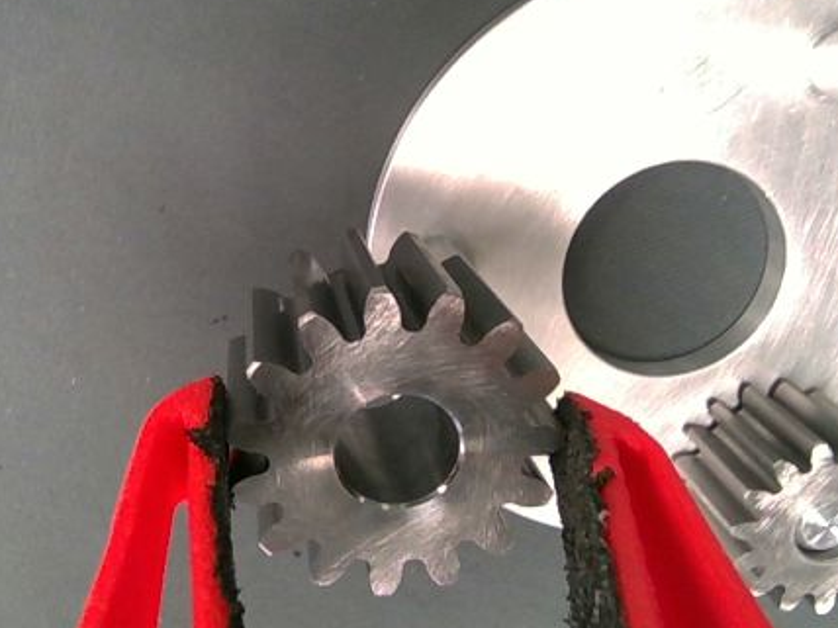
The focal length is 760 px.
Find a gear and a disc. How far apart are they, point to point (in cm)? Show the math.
Gear: pixel (394, 437), depth: about 9.7 cm
Disc: pixel (696, 104), depth: about 15.2 cm
Difference across the image: about 8.4 cm
Depth difference = 15.2 - 9.7 = 5.5 cm
Total distance = sqrt(difference across the image^2 + depth difference^2) = sqrt(8.4^2 + 5.5^2) = 10.0 cm
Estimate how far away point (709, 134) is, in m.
0.15
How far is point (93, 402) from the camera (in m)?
0.18
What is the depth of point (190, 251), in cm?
16.8
